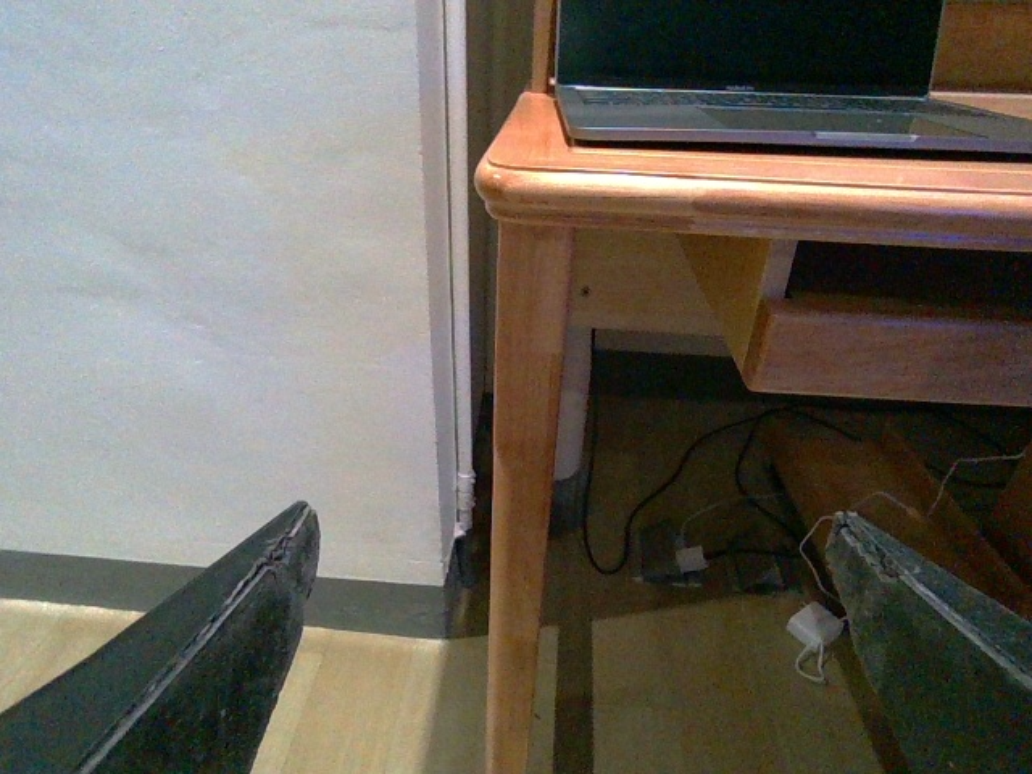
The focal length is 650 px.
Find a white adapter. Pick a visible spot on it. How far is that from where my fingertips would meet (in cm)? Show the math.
Where the fingertips would meet: at (571, 531), depth ≈ 10.2 cm
White adapter: at (815, 628), depth ≈ 92.3 cm
Ahead = object depth - fingertip depth = 92.3 - 10.2 = 82.1 cm
Right of the fingertips ≈ 42.4 cm
Down from the fingertips ≈ 31.4 cm
Distance = √(ahead² + right² + down²) = √(82.1² + 42.4² + 31.4²) = 97.6 cm
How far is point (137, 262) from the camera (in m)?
0.65
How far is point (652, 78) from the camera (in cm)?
53.4
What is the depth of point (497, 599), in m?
0.48
